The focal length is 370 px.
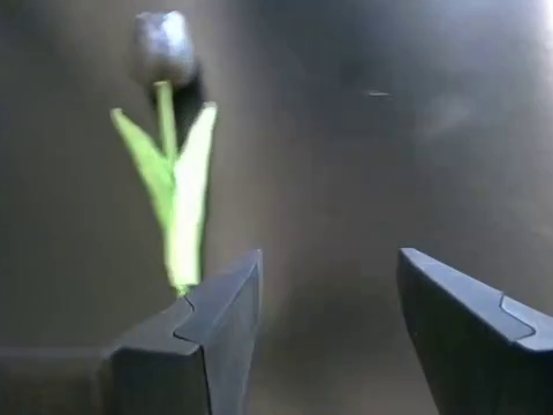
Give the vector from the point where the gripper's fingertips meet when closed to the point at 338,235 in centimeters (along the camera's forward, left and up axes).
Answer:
(9.1, -1.5, 0.2)

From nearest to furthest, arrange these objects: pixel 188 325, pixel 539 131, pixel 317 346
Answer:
pixel 188 325, pixel 317 346, pixel 539 131

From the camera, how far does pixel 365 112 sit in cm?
21.8

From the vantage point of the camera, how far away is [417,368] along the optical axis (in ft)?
0.594

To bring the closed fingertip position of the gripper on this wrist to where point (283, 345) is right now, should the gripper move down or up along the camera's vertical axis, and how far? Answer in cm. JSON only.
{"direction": "down", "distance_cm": 5.1}

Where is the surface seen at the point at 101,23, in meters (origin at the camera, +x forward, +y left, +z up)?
(0.243, 0.110, 0.116)

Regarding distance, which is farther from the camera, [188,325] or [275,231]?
[275,231]

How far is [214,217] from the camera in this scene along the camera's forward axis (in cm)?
20.5

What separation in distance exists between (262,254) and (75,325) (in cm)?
9.9

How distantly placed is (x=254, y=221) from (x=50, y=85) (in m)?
0.150

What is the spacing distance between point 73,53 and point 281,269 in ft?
0.605

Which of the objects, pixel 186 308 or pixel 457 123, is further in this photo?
pixel 457 123

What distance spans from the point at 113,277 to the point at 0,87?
13.9 centimetres

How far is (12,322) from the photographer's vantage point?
7.69 inches

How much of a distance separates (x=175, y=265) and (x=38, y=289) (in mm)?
75

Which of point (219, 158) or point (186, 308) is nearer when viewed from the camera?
point (186, 308)

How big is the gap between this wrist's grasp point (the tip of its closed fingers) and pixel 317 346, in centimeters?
9.3

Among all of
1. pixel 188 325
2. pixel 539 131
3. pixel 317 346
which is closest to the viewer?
pixel 188 325

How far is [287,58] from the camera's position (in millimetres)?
230

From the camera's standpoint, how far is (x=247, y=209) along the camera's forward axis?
205 mm

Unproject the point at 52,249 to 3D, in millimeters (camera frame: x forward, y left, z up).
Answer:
(204, 117, -22)

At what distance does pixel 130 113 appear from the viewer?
224 millimetres

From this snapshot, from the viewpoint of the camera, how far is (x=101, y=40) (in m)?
0.239

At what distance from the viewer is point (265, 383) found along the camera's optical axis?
0.606 ft

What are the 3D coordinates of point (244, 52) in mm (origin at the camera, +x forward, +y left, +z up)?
(232, 19, 96)

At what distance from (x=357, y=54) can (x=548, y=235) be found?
0.152m

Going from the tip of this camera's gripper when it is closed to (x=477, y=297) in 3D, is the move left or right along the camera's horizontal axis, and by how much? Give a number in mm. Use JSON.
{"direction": "right", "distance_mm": 21}
